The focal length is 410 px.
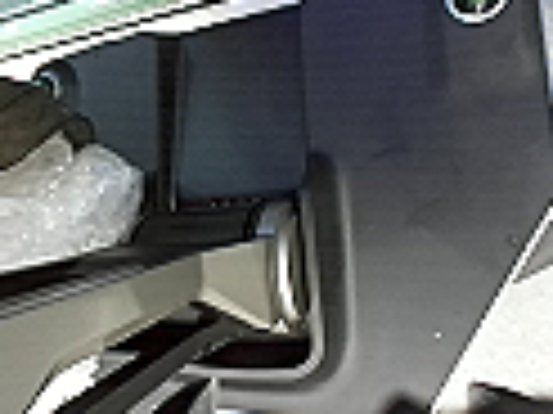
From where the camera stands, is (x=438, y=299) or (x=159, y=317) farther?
(x=438, y=299)

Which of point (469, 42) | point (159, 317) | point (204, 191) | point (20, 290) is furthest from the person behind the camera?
point (204, 191)

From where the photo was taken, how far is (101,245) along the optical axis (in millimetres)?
375

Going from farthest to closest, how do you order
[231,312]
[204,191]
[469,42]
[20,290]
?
[204,191] → [469,42] → [231,312] → [20,290]

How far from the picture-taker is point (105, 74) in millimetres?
522

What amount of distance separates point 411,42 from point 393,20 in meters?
0.029

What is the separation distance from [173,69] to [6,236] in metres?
0.300

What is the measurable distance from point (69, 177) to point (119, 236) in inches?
3.30

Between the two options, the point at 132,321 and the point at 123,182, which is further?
the point at 123,182

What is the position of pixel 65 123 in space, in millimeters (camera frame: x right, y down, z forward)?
(-177, -70, 346)

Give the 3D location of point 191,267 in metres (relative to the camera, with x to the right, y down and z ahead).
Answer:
(-0.054, 0.039, 0.260)

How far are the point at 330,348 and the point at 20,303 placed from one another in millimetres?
302

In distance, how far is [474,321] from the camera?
14.33 inches

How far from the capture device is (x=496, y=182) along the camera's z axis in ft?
1.188

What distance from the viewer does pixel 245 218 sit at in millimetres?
369

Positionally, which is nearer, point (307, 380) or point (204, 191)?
point (307, 380)

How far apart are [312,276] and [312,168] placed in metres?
0.108

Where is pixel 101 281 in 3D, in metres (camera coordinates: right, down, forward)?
(-0.083, 0.035, 0.194)

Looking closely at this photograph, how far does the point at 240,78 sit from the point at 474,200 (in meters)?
0.290

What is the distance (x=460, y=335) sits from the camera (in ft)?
1.205

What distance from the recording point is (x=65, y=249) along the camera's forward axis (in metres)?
0.328

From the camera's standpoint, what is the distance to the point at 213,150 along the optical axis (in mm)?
493

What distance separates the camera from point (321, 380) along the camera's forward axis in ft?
1.317
